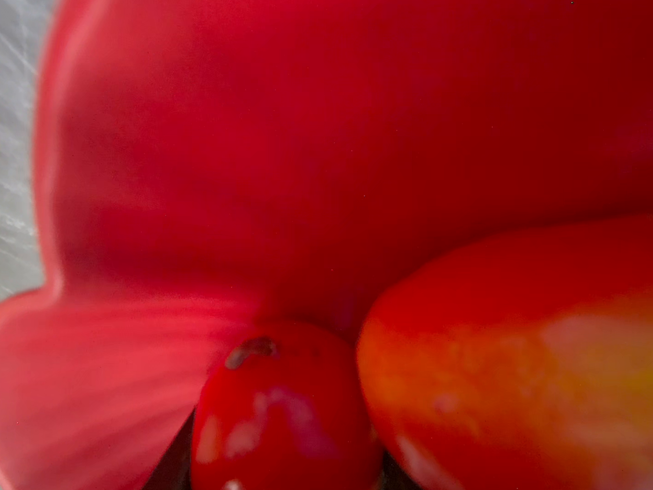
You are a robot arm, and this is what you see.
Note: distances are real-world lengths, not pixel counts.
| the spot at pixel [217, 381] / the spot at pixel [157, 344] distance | 3 centimeters |
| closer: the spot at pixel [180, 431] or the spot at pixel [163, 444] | The spot at pixel [180, 431] |
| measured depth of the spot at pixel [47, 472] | 7 centimeters |
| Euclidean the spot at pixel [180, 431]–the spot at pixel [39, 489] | 4 centimeters |
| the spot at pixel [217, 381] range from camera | 7 centimeters |
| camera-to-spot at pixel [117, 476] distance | 8 centimeters |
